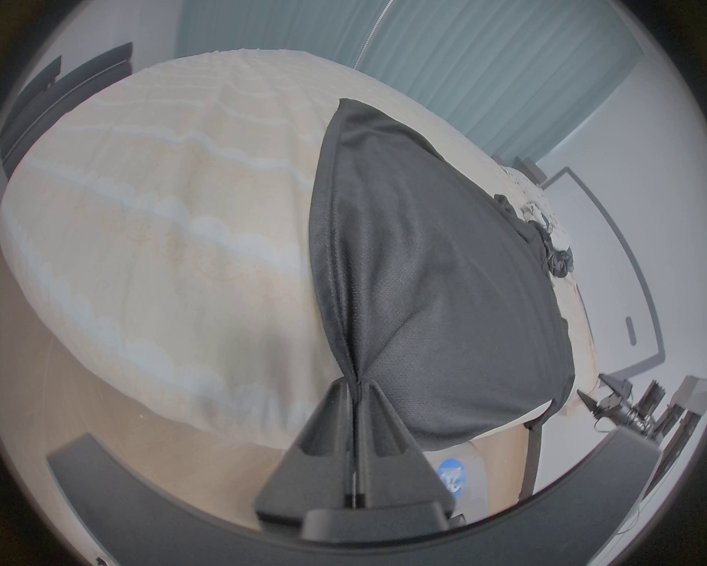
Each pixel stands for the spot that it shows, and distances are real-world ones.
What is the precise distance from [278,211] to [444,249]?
0.152 metres

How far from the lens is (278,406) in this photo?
3.07 inches

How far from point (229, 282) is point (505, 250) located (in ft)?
1.107

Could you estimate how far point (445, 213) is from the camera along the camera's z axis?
20.7 cm

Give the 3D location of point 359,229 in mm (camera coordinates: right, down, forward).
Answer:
(5, -39, 138)

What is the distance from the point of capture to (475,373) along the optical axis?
0.439 feet

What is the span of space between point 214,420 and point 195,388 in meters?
0.019

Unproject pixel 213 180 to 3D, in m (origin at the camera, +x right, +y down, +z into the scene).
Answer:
(-0.097, -0.072, 0.105)

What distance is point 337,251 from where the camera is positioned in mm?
123

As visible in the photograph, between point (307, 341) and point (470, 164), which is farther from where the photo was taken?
point (470, 164)

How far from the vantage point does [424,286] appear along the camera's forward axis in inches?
5.74

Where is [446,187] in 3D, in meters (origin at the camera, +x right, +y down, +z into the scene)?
(0.137, -0.139, 0.243)

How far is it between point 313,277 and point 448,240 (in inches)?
5.90

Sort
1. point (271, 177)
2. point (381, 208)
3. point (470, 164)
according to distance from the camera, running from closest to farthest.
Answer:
point (271, 177), point (381, 208), point (470, 164)

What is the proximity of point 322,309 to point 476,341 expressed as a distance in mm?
139

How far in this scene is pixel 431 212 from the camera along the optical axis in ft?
0.634

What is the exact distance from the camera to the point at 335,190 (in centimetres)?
14.5

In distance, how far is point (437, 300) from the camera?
5.71 inches

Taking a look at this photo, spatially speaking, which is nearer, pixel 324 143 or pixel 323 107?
pixel 324 143

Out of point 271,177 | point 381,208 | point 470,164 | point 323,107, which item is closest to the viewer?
point 271,177

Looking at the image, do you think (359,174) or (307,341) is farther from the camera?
(359,174)

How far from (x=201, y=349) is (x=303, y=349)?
4.9cm

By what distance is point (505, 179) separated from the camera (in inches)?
30.90
